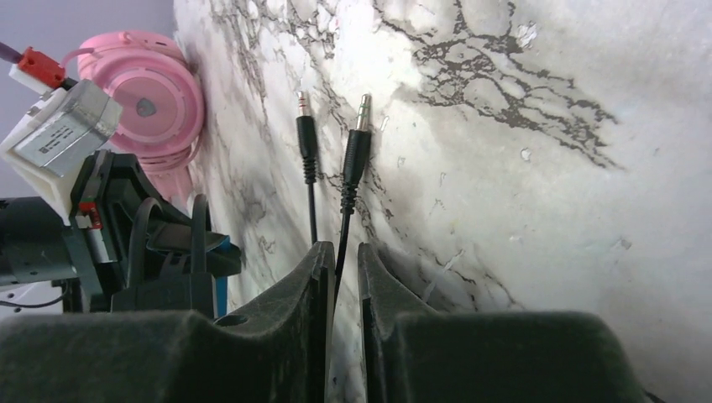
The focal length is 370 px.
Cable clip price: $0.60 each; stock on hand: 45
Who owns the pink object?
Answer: Can't tell from the photo
In terms of depth, which comes first from the camera: the spot at (x=411, y=121) or the spot at (x=29, y=63)? Answer in a sentence.
Answer: Of the spot at (x=411, y=121) and the spot at (x=29, y=63), the shallower in depth is the spot at (x=411, y=121).
Say which is nearer to the lens: the spot at (x=463, y=146) or the spot at (x=220, y=31). Answer in a sentence.
Answer: Between the spot at (x=463, y=146) and the spot at (x=220, y=31), the one more in the foreground is the spot at (x=463, y=146).
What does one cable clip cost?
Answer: $0.60
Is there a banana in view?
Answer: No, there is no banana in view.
The pink headphones at (x=151, y=102) is how far from the camera? I need it in centimeters. Answer in a sentence.
Answer: The range from the camera to the pink headphones at (x=151, y=102) is 33.8 cm.
Measure how much further back the spot at (x=297, y=183) is relative to the spot at (x=550, y=82). I need it in centimeters. Answer in a sentence.
Answer: Relative to the camera, the spot at (x=297, y=183) is deeper than the spot at (x=550, y=82) by 12.3 cm.
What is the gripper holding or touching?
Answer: A thin black cable
